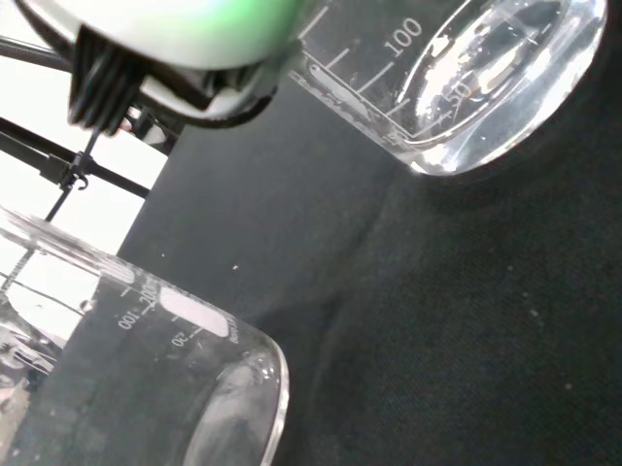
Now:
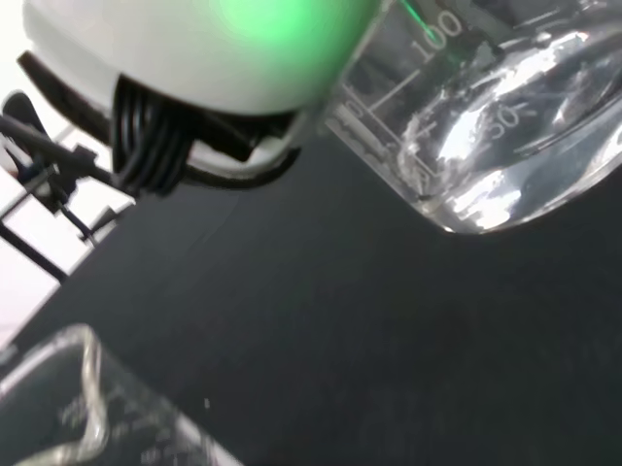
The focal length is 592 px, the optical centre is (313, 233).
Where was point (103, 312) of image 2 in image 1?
[168, 211]
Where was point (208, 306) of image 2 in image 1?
[242, 170]
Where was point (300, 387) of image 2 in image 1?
[311, 215]
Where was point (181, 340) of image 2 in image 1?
[219, 211]
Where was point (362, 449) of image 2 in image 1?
[365, 258]
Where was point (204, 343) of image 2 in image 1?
[236, 206]
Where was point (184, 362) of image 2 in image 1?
[219, 231]
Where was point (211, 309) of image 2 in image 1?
[243, 172]
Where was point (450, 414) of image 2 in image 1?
[461, 181]
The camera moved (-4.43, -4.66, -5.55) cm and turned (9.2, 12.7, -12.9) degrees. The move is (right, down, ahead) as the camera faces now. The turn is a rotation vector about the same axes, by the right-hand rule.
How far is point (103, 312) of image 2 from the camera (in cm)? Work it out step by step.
Same point in image 1: (168, 211)
Lens distortion: small
With the camera's turn undone = (168, 211) rotated by (-9.2, -12.7, 12.9) degrees = (17, 258)
Parallax in x = 17 - 103 = -86 px
Pixels from centre = 17 - 313 = -296 px
Depth = (focal length * move right - pixels from centre * move ahead) / parallax = (592 * (-4.43) - (-296) * (-5.55)) / (-86) = (-2622.56 - 1642.8) / (-86) = -4265.36 / (-86) = 49.6 cm
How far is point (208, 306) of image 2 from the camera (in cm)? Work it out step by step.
Same point in image 1: (242, 170)
Lens distortion: small
With the camera's turn undone = (242, 170) rotated by (-9.2, -12.7, 12.9) degrees = (111, 234)
Parallax in x = 111 - 208 = -97 px
Pixels from centre = 111 - 313 = -202 px
Depth = (focal length * move right - pixels from centre * move ahead) / parallax = (592 * (-4.43) - (-202) * (-5.55)) / (-97) = (-2622.56 - 1121.1) / (-97) = -3743.66 / (-97) = 38.6 cm
